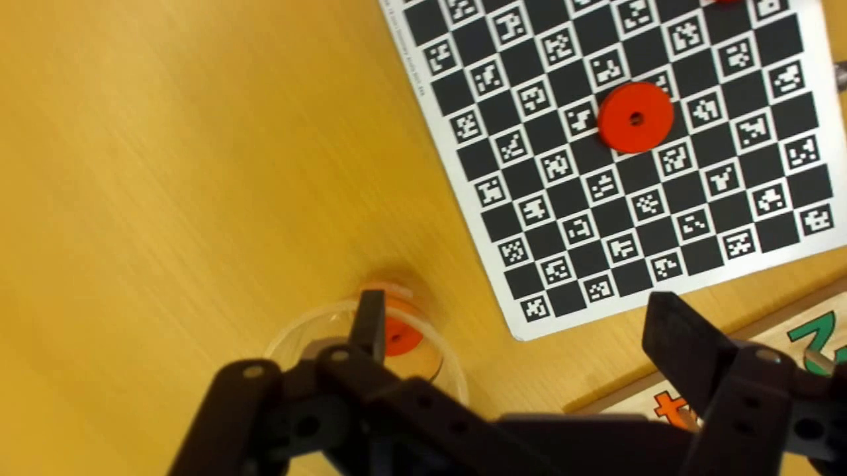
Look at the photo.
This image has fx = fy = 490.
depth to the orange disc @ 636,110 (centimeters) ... 25.2
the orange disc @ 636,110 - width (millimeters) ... 38
